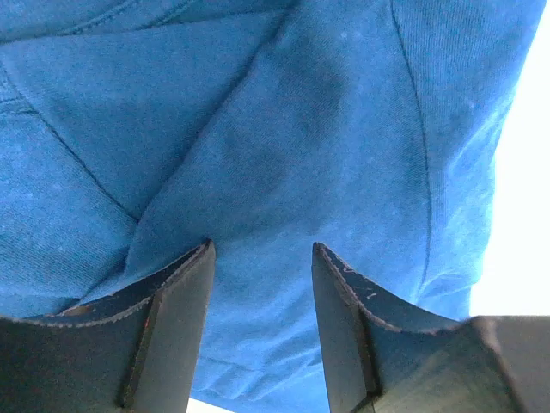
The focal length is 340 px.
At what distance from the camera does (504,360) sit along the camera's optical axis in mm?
31

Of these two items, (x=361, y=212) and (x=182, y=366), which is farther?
(x=361, y=212)

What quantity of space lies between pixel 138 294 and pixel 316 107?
83 millimetres

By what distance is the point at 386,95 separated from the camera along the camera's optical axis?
132 mm

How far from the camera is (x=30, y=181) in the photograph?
4.10 inches

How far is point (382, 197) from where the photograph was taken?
156 mm

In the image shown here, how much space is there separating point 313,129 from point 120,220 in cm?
7.8

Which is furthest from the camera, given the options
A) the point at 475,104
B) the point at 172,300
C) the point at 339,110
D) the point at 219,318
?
the point at 219,318

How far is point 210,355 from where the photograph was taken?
0.19 meters

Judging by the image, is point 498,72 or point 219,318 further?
point 219,318

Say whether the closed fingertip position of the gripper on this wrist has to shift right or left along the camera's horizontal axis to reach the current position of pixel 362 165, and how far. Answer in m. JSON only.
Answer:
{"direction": "right", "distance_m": 0.044}

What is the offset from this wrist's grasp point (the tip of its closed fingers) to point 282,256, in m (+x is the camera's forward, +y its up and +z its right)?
(0.006, -0.004, 0.010)

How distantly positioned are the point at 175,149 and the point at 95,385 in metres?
0.08

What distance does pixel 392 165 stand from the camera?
0.15 metres

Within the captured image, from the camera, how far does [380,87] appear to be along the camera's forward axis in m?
0.13

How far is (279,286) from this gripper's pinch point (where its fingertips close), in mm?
28

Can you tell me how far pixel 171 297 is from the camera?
9.5 centimetres

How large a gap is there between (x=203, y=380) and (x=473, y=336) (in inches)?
7.71

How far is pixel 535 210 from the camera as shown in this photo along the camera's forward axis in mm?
238

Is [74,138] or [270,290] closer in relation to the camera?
[74,138]

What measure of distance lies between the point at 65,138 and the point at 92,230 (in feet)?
0.11

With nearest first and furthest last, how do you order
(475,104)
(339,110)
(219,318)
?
(339,110) < (475,104) < (219,318)

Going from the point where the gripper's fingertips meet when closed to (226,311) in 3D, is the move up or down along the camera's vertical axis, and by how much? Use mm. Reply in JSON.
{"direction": "down", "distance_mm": 33}

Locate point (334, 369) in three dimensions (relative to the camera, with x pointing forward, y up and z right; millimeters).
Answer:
(95, -46, 17)

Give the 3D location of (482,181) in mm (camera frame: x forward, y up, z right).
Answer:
(179, 15, 112)

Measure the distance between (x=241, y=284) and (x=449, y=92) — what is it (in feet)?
0.40

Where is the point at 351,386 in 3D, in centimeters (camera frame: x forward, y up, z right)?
(7.4, -4.0, 1.7)
